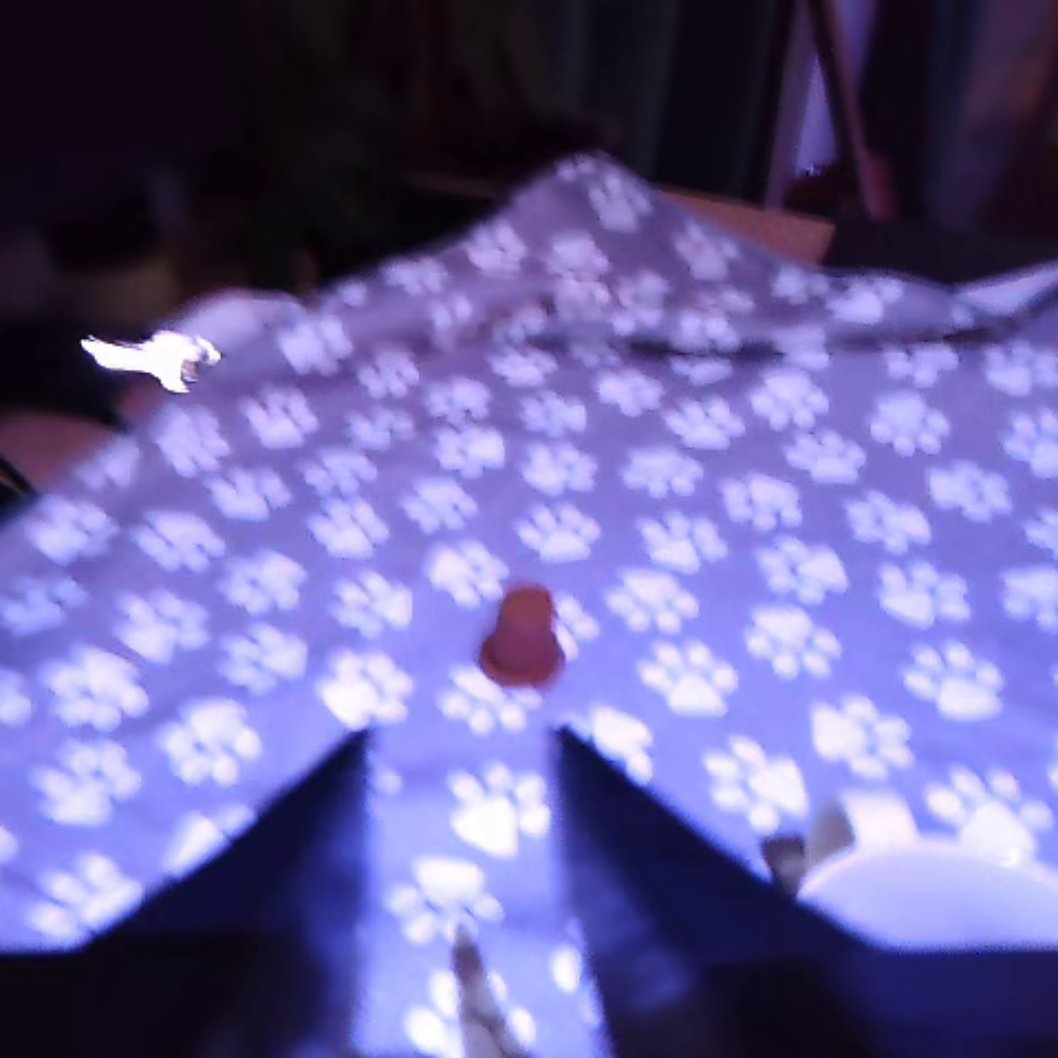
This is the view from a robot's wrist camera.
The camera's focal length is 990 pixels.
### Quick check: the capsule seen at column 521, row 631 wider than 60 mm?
nope

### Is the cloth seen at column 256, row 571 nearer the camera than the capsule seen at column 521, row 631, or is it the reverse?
Comparing the cloth seen at column 256, row 571 and the capsule seen at column 521, row 631, the smaller distance from the camera belongs to the capsule.

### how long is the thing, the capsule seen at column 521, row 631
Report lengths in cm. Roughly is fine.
The longest visible dimension of the capsule seen at column 521, row 631 is 4 cm.

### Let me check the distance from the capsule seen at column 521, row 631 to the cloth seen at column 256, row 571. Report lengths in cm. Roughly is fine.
Going straight from the capsule seen at column 521, row 631 to the cloth seen at column 256, row 571 covers 12 cm.

